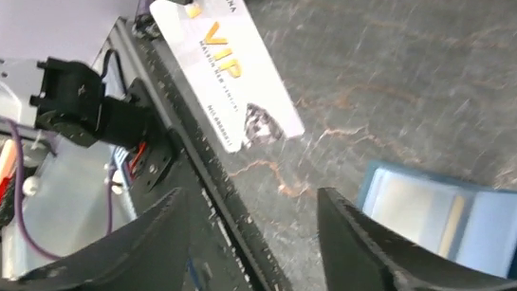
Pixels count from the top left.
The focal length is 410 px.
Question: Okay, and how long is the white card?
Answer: 0.072 meters

